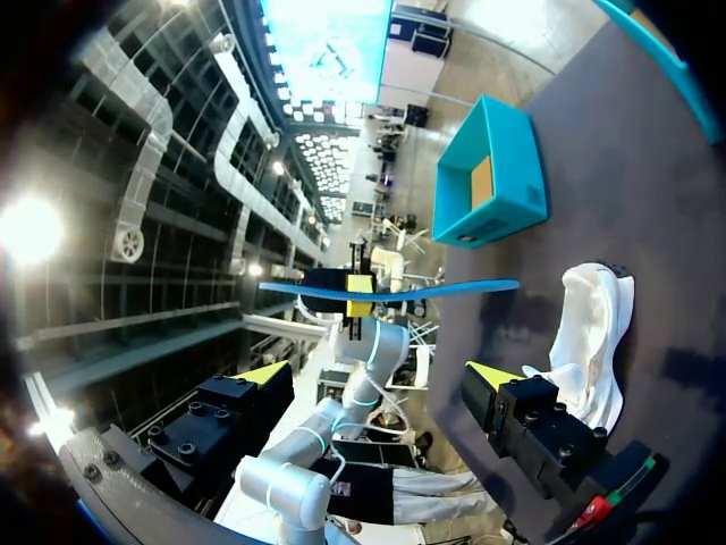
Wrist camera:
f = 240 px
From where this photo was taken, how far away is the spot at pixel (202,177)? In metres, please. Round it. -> Around 4.0 meters
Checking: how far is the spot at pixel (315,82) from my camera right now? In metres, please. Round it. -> Around 1.2 meters
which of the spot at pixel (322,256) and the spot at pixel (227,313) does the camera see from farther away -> The spot at pixel (322,256)
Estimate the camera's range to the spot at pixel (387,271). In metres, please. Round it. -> Around 3.2 meters
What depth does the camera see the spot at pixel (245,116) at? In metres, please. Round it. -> Around 4.3 meters
